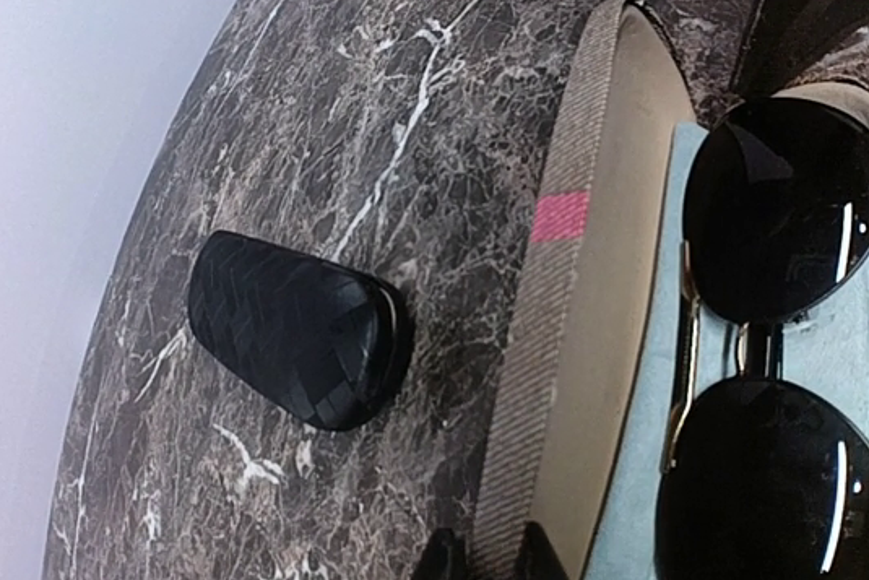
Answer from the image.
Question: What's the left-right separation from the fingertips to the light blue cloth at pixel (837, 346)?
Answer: 8.4 centimeters right

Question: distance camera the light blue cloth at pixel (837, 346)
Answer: 11.3 centimeters

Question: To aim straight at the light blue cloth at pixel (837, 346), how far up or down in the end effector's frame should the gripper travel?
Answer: 2.0 centimeters up

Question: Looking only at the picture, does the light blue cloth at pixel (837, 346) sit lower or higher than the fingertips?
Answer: higher

